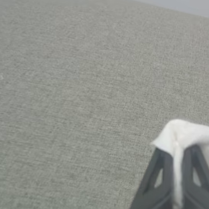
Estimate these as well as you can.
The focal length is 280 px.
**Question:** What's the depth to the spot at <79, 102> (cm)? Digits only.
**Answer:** 21.8

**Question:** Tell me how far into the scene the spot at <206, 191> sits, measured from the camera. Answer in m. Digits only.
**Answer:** 0.071

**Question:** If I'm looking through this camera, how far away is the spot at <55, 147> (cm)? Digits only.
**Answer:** 18.8

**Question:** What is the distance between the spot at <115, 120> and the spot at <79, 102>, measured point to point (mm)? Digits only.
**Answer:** 31

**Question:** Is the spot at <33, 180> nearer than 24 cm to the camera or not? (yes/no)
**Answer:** yes

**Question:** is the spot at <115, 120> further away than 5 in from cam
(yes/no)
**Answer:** yes

